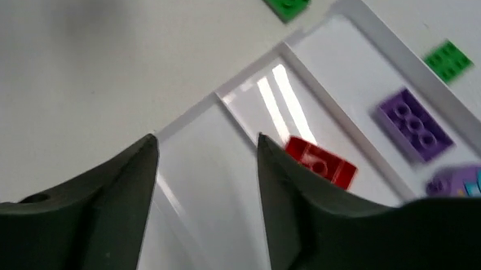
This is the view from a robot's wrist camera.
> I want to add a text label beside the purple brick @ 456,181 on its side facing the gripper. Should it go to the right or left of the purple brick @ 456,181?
left
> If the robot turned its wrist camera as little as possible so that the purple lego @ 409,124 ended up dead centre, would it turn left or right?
right
